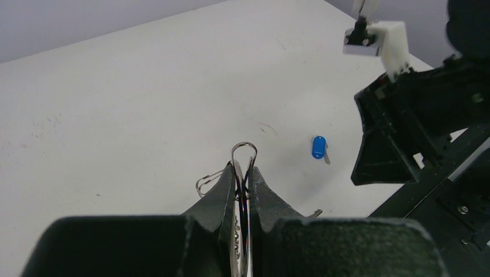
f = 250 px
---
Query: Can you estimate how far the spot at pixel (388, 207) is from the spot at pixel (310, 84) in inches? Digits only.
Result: 12.0
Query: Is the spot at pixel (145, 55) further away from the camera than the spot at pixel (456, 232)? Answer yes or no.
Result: yes
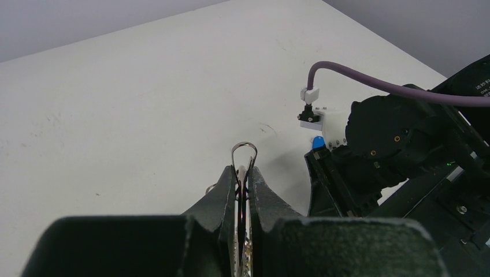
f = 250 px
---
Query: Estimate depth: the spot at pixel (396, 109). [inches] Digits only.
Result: 8.2
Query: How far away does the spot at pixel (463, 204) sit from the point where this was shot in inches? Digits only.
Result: 16.5
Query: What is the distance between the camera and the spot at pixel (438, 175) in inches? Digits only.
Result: 18.2
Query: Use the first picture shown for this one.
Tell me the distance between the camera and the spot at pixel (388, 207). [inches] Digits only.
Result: 16.4
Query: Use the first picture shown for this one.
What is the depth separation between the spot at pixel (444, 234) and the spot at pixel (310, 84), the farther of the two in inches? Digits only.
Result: 7.1
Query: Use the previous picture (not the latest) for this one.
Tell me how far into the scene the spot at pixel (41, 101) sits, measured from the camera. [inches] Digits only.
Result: 19.8
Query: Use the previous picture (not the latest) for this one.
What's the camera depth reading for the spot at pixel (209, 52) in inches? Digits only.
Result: 24.5
